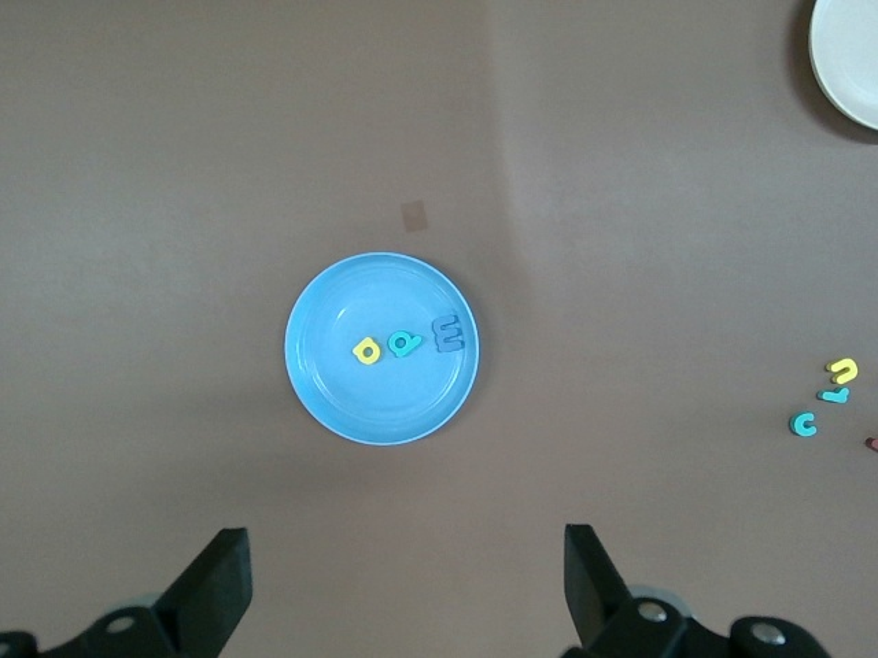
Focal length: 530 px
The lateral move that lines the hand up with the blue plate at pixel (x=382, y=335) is 5 cm left.
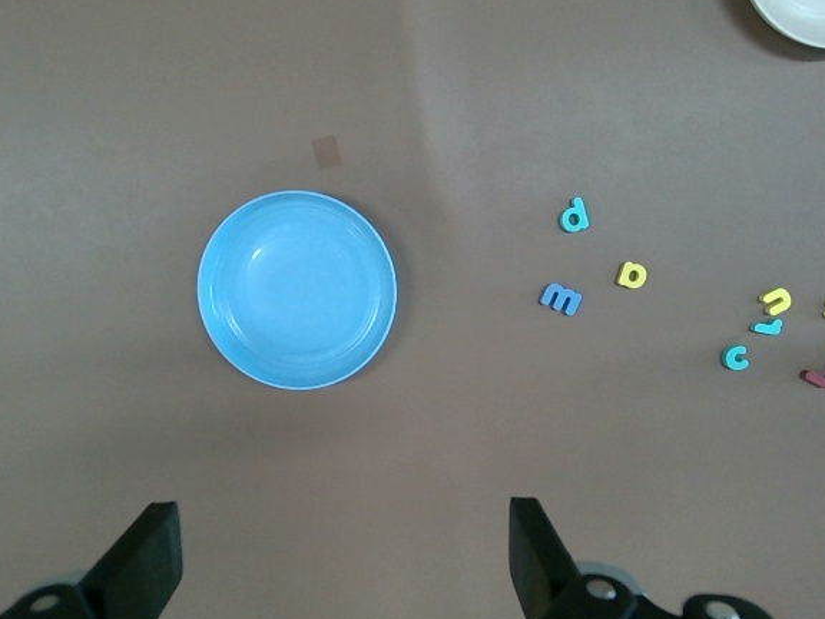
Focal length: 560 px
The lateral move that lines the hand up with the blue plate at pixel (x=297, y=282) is 8 cm left.
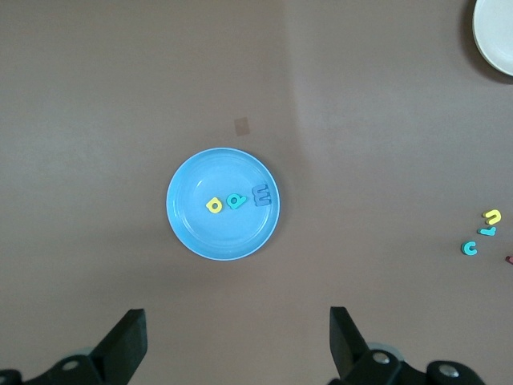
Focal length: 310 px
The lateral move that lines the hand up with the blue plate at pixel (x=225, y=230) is 5 cm left.
